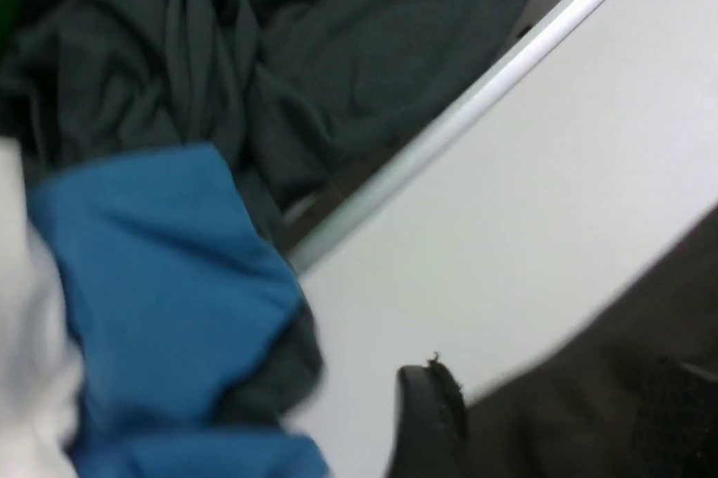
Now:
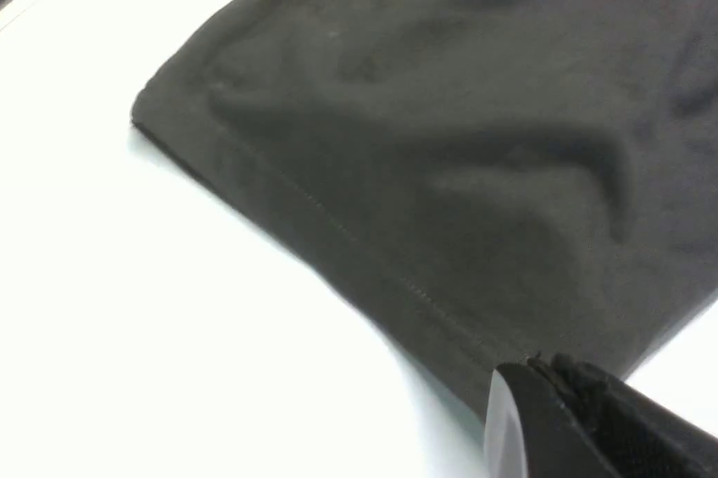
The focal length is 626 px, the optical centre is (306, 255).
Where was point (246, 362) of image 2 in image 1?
out of view
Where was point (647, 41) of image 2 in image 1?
out of view
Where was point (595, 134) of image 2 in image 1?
out of view
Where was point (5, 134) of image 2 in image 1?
[539, 255]
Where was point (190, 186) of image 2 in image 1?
out of view
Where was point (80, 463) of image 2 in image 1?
out of view
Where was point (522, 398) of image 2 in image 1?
on the gripper
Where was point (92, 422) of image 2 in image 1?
out of view
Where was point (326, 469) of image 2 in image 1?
out of view
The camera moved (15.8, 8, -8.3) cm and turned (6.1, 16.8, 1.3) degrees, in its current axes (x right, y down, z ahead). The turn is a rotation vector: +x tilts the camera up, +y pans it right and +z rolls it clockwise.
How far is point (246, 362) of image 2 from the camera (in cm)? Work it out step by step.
Same point in image 1: out of view, so can't triangulate
Depth ≈ 25.8 cm
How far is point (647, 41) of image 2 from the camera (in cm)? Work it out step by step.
Same point in image 1: out of view, so can't triangulate
Depth ≈ 28.0 cm
